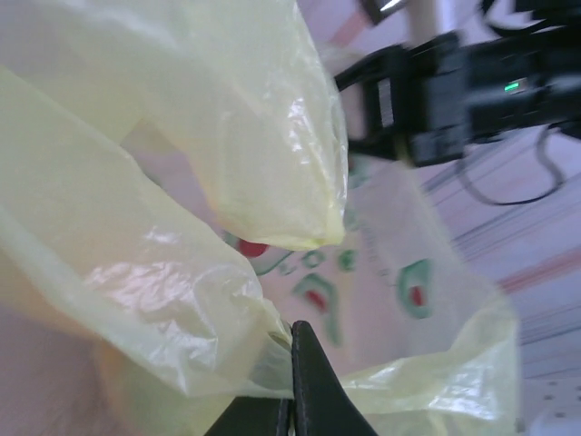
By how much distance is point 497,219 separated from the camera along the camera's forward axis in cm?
60.0

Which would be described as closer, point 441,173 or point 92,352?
point 92,352

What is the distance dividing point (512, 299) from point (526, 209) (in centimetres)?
17.8

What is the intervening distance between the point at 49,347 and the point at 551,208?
0.68 meters

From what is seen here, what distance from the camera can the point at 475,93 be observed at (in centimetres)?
19.9

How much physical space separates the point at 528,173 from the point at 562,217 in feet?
0.29

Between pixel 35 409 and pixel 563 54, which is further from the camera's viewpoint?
pixel 35 409

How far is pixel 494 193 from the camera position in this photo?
1.923 feet

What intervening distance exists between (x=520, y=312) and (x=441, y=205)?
0.815 ft

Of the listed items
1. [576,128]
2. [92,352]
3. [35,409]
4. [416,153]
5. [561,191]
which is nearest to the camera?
[416,153]

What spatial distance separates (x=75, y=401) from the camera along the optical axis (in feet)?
0.86

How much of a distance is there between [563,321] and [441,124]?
2.081ft

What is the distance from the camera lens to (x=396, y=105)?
20.1 cm

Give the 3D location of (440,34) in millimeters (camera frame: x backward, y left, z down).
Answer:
(-181, -79, -93)

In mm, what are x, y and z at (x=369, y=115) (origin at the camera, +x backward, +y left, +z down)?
(-215, -51, -61)

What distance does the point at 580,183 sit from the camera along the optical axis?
1.722 ft

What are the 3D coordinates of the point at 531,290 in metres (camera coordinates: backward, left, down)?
(-0.618, -0.432, 0.131)

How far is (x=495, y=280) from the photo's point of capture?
0.64 metres

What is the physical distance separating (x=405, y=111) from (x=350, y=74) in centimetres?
4.1

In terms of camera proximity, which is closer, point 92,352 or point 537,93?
point 537,93

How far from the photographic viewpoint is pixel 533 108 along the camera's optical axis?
0.21 metres

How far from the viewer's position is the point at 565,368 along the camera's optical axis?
64.5cm

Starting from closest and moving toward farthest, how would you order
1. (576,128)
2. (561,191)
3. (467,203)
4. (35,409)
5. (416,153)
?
(416,153) → (576,128) → (35,409) → (561,191) → (467,203)
